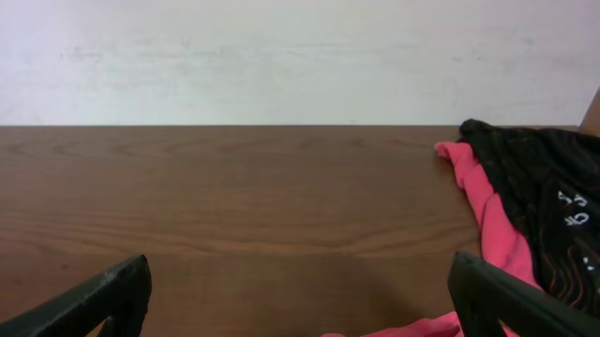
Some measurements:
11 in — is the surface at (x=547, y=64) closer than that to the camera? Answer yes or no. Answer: no
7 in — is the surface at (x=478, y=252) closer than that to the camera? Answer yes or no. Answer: no
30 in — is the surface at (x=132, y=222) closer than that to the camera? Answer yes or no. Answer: yes
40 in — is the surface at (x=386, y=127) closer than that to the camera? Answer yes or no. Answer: yes
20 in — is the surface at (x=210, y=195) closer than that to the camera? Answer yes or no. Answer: yes
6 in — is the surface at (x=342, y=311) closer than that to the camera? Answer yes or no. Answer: no
